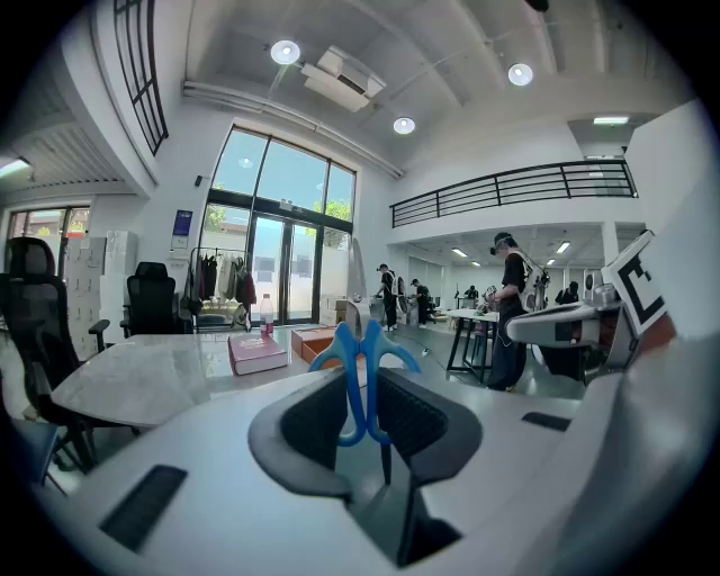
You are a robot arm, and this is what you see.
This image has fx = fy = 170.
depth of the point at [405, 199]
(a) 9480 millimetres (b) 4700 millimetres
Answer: (b) 4700 millimetres
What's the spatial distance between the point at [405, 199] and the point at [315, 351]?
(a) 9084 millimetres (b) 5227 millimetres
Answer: (b) 5227 millimetres
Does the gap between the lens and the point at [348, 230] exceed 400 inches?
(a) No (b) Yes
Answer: (a) No
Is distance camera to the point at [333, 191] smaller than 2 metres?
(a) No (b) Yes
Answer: (a) No
